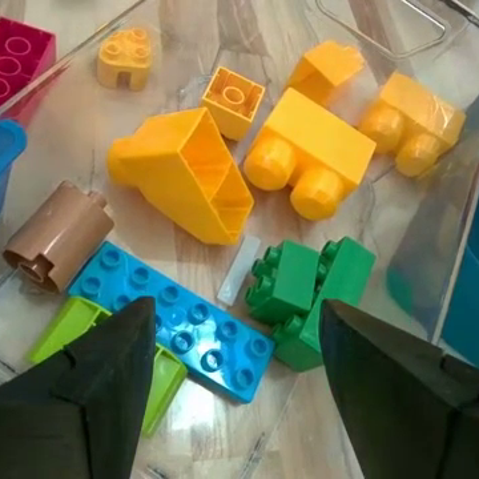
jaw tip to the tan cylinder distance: 10.4cm
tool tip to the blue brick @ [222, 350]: 9.7cm
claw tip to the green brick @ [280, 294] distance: 9.3cm
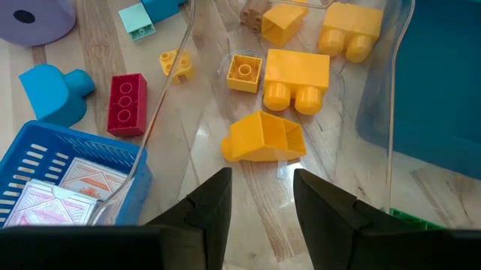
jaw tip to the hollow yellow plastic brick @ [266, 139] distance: 9.1cm
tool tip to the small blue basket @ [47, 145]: 21.9cm
